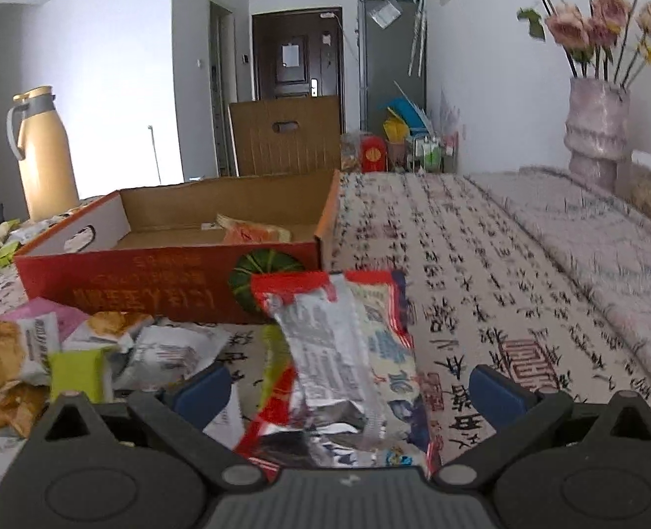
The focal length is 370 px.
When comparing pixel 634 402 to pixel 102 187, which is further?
pixel 102 187

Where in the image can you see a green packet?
(76, 371)

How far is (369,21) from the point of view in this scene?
100.50 inches

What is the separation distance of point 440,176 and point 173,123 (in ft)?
8.371

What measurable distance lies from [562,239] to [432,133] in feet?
7.211

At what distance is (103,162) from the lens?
2.731m

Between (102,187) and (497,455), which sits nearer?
(497,455)

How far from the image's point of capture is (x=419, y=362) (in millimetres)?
232

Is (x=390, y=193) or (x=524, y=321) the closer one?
(x=524, y=321)

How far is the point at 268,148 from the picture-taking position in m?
1.240

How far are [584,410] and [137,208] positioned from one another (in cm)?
55.2

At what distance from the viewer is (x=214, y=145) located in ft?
11.268

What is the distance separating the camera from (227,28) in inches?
136.90

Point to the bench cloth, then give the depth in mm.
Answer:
[489, 270], 339 mm

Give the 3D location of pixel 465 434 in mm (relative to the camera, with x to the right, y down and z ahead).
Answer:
(75, 92, 174)

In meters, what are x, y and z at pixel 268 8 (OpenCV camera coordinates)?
(-0.790, -3.324, 3.891)

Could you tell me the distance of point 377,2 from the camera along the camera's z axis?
8.099 feet

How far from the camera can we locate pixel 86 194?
2.866 metres

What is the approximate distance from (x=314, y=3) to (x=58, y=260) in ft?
16.025
